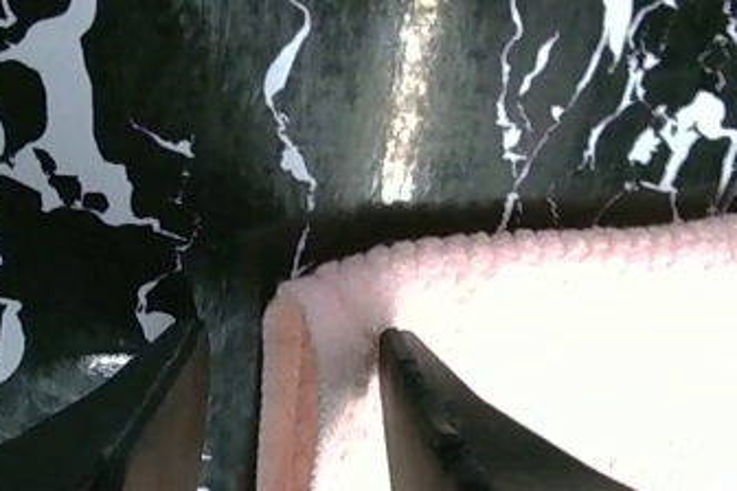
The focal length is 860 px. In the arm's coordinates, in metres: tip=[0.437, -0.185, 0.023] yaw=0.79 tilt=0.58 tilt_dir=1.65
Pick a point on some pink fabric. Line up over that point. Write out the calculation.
Pink fabric: at (731, 358)
Going straight down, the gripper lands at: (287, 340)
Gap right in the image ≈ 0.111 m
Gap up in the image ≈ -0.028 m
Image right, in the arm's axes = (cos(yaw), sin(yaw)) = (cos(0.79), sin(0.79)) = (0.704, 0.710)
Image up, in the arm's axes = (-sin(yaw), cos(yaw)) = (-0.710, 0.704)
Move = gap right × image right + gap up × image up = 0.111 × (0.704, 0.710) + (-0.028) × (-0.710, 0.704) = (0.098, 0.059) m
Goal = tip + move = (0.437, -0.185) + (0.098, 0.059) = (0.535, -0.126) m
Length of the move = √(0.098² + 0.059²) = 0.114 m
Lined up before moving (within 0.02 m)? 0.114 ≥ 0.02, so no
